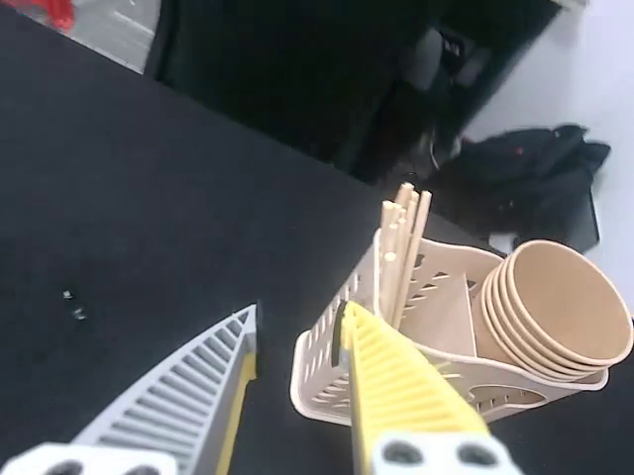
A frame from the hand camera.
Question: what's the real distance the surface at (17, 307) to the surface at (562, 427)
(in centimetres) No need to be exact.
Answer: ~47cm

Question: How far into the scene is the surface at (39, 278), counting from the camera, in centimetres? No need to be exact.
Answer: ~35cm

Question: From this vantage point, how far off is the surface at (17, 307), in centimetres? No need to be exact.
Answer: ~33cm

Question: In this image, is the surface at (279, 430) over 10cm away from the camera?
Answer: Yes

